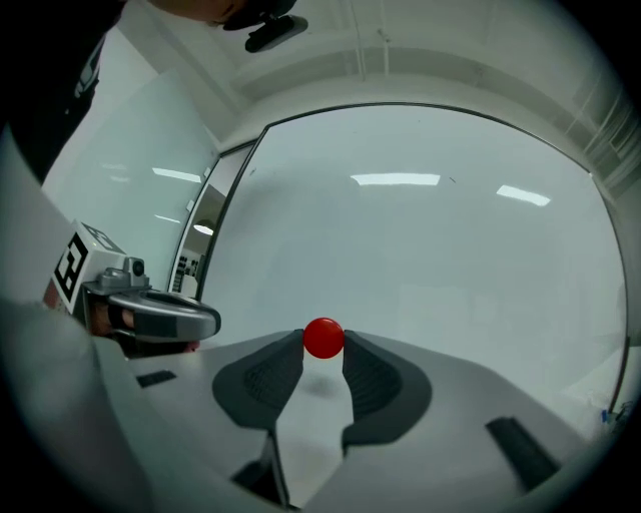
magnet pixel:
<324, 339>
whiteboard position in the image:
<430, 250>
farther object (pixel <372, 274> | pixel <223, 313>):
pixel <223, 313>
